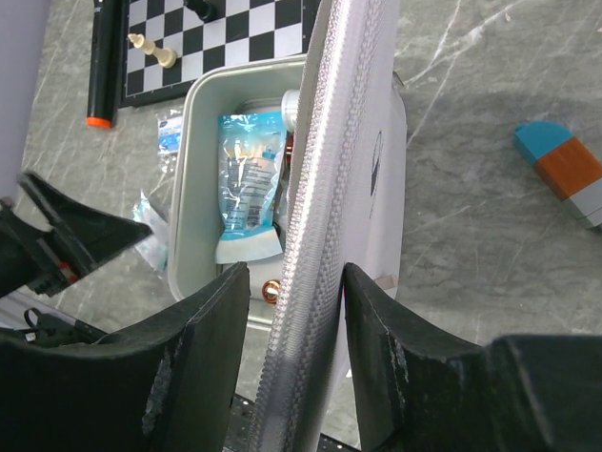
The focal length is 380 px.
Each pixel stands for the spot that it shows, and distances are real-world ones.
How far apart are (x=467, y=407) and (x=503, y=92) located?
0.379 metres

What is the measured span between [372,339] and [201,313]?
4.1 cm

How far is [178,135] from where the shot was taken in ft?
1.677

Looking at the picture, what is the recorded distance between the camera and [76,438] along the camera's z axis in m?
0.048

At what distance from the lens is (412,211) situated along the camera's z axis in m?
0.374

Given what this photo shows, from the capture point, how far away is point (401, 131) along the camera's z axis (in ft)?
1.165

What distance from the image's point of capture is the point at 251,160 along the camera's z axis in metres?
0.419

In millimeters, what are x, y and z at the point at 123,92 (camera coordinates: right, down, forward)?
(-260, -196, 549)

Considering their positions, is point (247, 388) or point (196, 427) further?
point (247, 388)

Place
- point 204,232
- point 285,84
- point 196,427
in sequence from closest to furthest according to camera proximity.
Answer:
point 196,427, point 285,84, point 204,232

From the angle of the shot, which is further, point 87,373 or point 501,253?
point 501,253

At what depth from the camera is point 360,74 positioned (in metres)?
0.118

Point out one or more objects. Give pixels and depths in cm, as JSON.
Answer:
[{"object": "lid", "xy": [316, 188], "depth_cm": 11.6}, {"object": "blue-and-orange block", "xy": [569, 169], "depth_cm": 29.1}]

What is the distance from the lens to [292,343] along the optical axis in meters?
0.113

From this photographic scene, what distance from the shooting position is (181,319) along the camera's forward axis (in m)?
0.087

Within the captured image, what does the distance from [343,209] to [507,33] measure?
338mm

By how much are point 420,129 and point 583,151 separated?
0.461 ft

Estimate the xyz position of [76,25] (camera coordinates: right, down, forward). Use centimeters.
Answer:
(-38.7, -34.6, 64.5)
